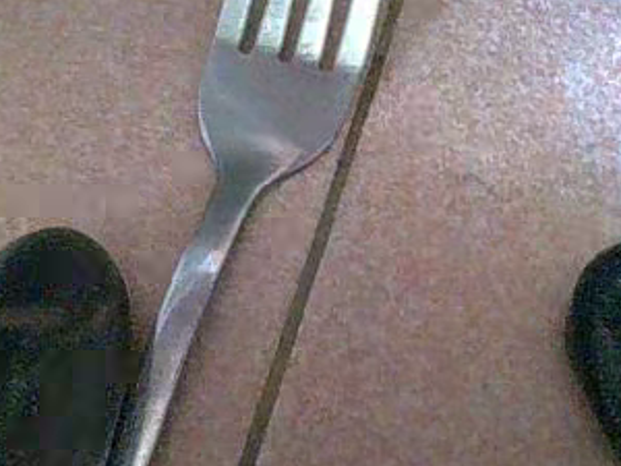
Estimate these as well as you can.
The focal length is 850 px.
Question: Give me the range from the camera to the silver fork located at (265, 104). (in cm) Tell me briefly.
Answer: 11.7 centimetres.

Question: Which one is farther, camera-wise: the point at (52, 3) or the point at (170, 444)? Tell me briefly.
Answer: The point at (52, 3), I'd say.

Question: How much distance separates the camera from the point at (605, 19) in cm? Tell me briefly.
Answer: Maybe 12.3 centimetres.

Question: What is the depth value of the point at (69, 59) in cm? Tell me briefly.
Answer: It's roughly 12.2 centimetres from the lens.

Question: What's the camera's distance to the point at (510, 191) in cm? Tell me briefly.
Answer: That's 11.1 centimetres.

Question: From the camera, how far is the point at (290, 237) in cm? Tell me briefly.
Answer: I'd estimate 10.9 centimetres.

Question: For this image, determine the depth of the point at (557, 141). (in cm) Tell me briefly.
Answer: Roughly 11.4 centimetres from the viewpoint.

